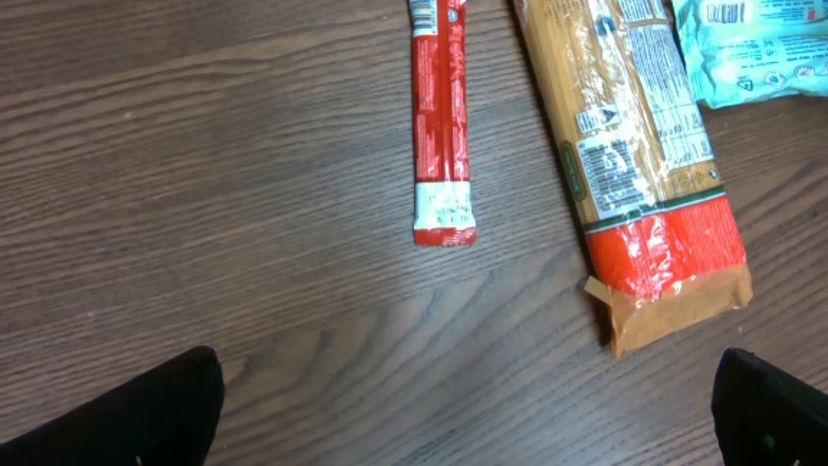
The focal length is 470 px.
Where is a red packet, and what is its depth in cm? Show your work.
Position in the image: (446, 223)
Edges: (415, 108), (465, 106)
Apparent size = √((465 - 415)² + (108 - 106)²) = 50 px
True size ≈ 2.8 cm
Depth = focal length · true size / apparent size = 470 · 2.8 / 50 = 26.3 cm
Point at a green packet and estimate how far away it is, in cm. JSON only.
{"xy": [774, 43], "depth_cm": 27.0}
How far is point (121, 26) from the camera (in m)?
0.243
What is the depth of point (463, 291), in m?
0.254
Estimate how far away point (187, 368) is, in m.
0.084
